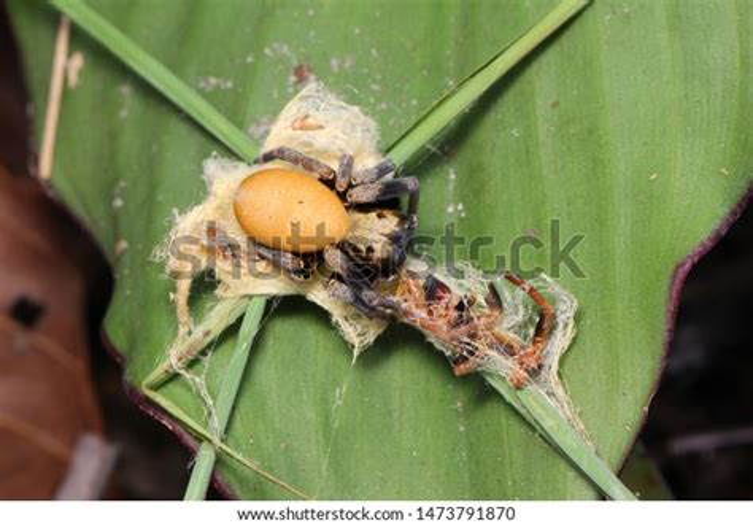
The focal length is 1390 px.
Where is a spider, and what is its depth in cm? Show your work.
Pixel: (350, 242)
Opposite edges: (243, 181), (405, 256)
Apparent size = sqrt((405 - 243)**2 + (256 - 181)**2) = 179 px
True size ~ 2.2 cm
Depth = focal length * true size / apparent size = 1390 * 2.2 / 179 = 17.1 cm
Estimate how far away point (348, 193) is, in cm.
17.4
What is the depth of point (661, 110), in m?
0.172
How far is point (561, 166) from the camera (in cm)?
17.3
